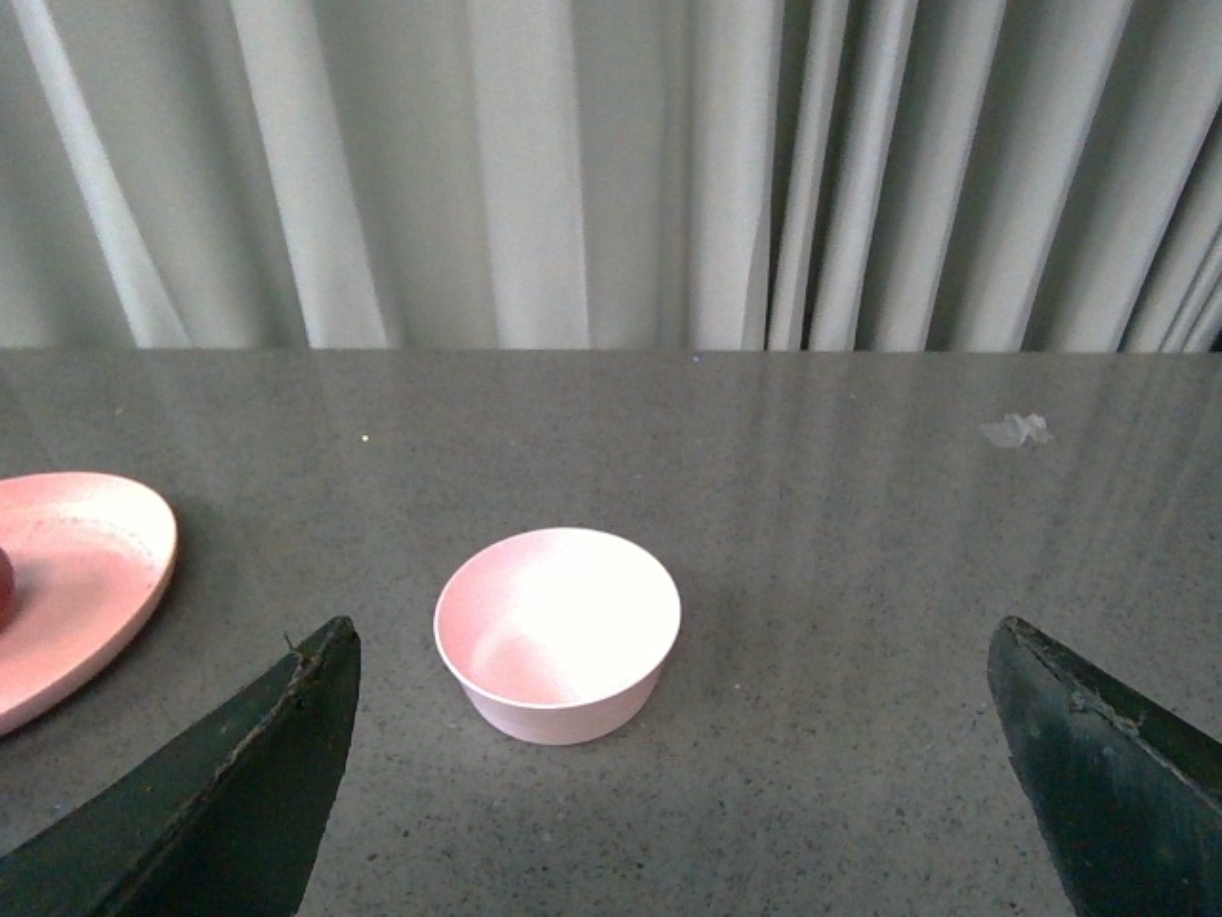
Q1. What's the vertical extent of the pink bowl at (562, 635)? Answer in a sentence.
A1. I'd say 3.8 centimetres.

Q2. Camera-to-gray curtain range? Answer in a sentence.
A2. It's about 61.0 centimetres away.

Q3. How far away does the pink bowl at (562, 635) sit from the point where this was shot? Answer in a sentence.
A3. I'd estimate 41.7 centimetres.

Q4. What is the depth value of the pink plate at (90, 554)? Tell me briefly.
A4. Depth: 46.5 centimetres.

